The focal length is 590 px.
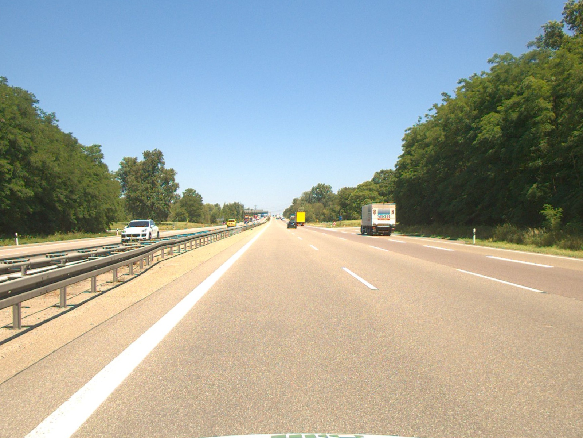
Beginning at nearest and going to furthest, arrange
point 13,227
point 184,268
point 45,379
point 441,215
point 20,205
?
point 45,379 → point 184,268 → point 20,205 → point 13,227 → point 441,215

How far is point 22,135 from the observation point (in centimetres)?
5927

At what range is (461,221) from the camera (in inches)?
2476

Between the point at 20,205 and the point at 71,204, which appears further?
the point at 71,204

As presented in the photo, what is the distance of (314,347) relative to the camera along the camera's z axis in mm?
7097

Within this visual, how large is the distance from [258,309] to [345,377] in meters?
4.40

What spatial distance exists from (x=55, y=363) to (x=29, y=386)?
2.78 ft

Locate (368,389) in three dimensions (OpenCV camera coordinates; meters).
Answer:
(0.72, 1.50, 5.45)

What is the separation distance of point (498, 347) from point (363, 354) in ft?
5.88

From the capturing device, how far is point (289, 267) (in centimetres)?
1910

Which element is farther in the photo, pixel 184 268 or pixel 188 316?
pixel 184 268

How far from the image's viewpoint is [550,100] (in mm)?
48470

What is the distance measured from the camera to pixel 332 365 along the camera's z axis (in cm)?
626

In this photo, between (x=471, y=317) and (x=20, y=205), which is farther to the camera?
(x=20, y=205)

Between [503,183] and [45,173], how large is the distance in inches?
2005

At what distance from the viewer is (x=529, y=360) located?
664 centimetres

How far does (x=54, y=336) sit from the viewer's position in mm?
7750

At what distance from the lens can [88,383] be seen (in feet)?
18.0

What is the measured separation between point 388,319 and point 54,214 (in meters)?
75.9

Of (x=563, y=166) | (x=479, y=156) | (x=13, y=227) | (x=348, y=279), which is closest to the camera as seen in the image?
(x=348, y=279)

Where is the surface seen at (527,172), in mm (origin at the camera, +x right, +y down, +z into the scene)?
(20143, -3792, 50416)

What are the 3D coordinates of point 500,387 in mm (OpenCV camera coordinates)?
(1960, 1502, 5544)

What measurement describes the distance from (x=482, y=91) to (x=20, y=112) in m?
47.7
